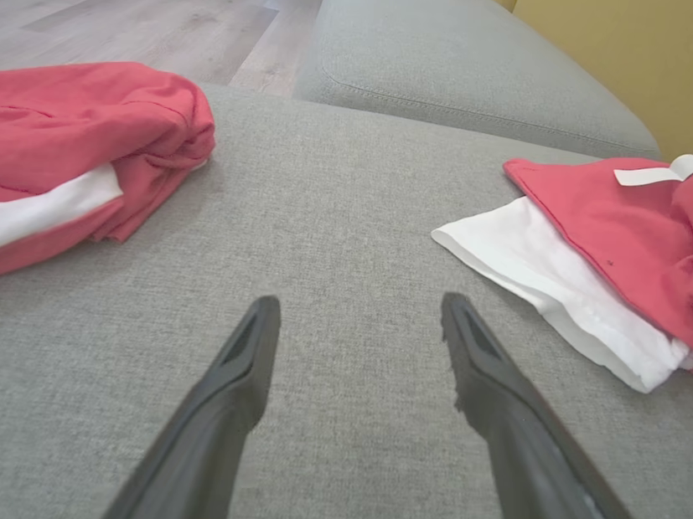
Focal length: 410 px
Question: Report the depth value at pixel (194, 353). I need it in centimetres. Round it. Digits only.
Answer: 16

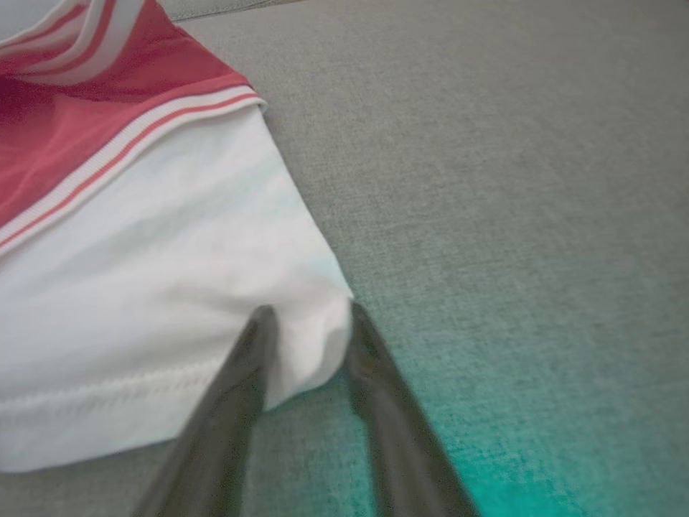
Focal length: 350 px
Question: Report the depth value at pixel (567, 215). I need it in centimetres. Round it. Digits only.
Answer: 12

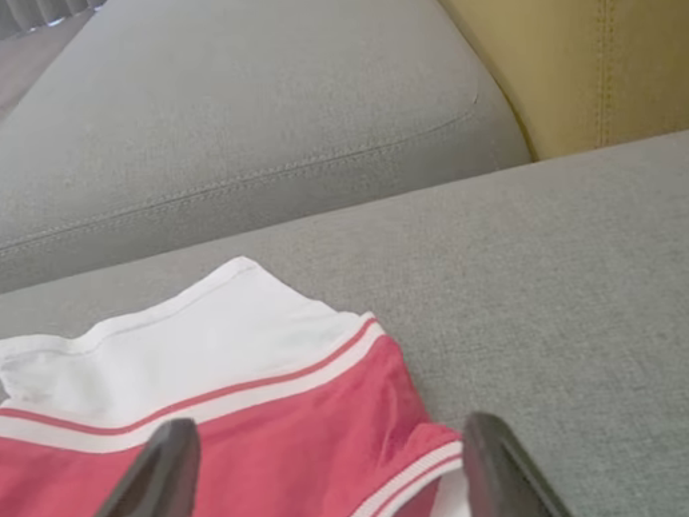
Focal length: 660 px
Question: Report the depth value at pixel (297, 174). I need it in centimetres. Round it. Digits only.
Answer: 53

